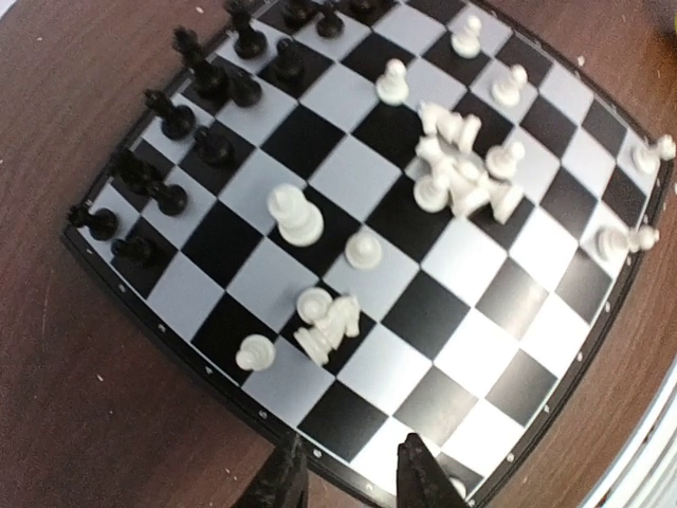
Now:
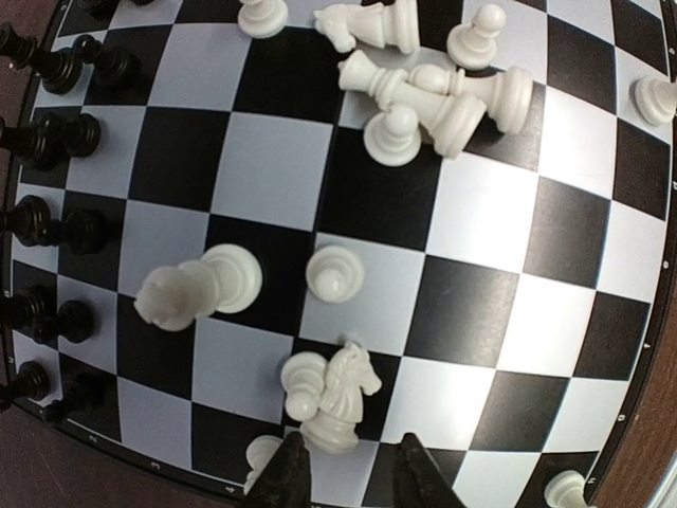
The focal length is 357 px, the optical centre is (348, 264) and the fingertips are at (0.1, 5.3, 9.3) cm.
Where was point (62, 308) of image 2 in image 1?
[171, 187]
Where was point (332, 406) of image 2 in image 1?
[324, 328]
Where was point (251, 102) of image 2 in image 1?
[362, 134]
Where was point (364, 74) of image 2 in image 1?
[432, 152]
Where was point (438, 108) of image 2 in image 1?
[464, 188]
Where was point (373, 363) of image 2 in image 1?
[359, 316]
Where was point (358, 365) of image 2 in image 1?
[351, 310]
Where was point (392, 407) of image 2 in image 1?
[355, 356]
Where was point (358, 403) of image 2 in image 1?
[339, 336]
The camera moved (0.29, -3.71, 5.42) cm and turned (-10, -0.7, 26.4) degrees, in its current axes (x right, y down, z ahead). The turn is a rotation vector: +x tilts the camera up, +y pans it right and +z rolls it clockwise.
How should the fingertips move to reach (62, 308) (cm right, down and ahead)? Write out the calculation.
Same point in image 1: (171, 187)
Lens distortion: too large to triangulate
Estimated depth ≈ 9.8 cm
Right of the camera ≈ -10.2 cm
Down from the camera ≈ 1.6 cm
Offset = (right, down, depth) - fingertips = (-10.2, 1.6, 9.8) - (0.1, 5.3, 9.3) = (-10.3, -3.7, 0.5) cm
Is that point where the fingertips would close? no
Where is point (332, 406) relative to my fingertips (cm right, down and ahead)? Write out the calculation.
Same point in image 1: (324, 328)
Lens distortion: small
Without the rotation = (324, 328) rotated by (10, 0.7, -26.4) degrees = (345, 270)
Parallax in y = 270 - 406 = -136 px
Pixels from centre = 270 - 264 = 6 px
Depth = (focal length · move down - pixels from centre · move ahead) / parallax = (357 · (-3.71) - 6 · 5.42) / (-136) = (-1324.47 - 32.52) / (-136) = -1356.99 / (-136) = 10.0 cm
Right of the camera ≈ -0.5 cm
Down from the camera ≈ 4.2 cm
Offset = (right, down, depth) - fingertips = (-0.5, 4.2, 10.0) - (0.1, 5.3, 9.3) = (-0.6, -1.1, 0.7) cm
Is that point where the fingertips would close? maybe
